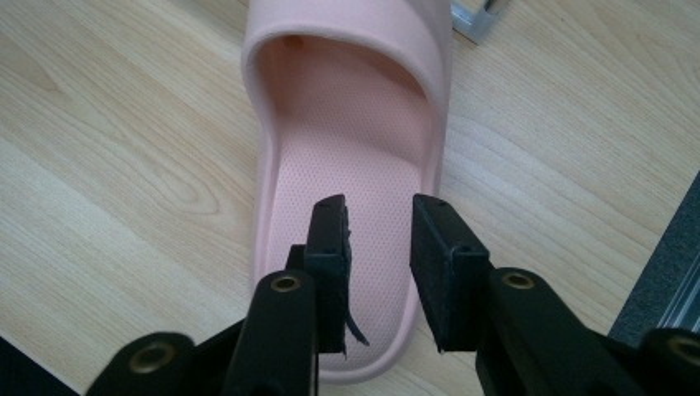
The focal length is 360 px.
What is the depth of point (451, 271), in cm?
7.3
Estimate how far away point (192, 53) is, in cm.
21.2
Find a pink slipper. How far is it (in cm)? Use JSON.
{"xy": [345, 60], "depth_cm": 18.3}
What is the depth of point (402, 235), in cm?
17.0
